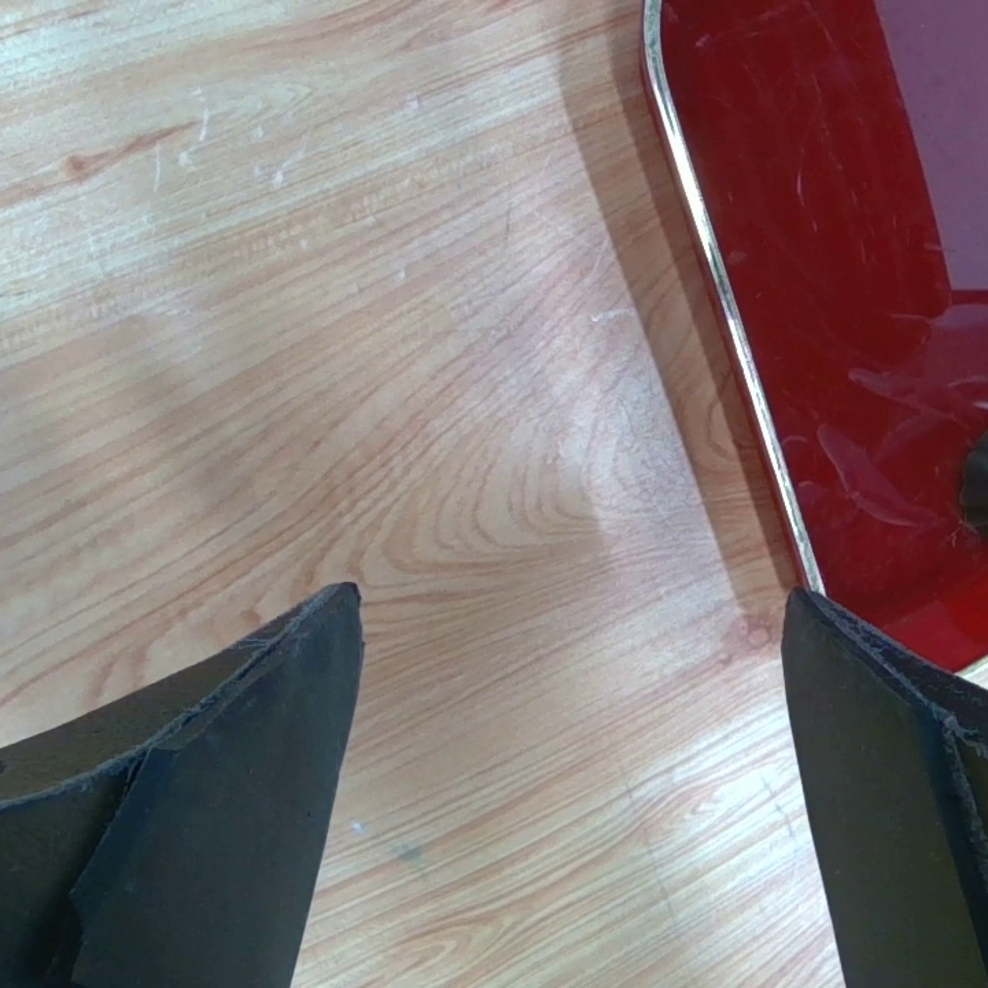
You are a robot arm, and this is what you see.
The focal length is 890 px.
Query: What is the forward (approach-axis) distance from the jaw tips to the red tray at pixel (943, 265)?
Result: 8.5 centimeters in the pointing direction.
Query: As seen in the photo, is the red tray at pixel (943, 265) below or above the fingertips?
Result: The red tray at pixel (943, 265) appears above the fingertips in the photo.
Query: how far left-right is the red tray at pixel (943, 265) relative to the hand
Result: It comes to 8.1 centimeters to the right.
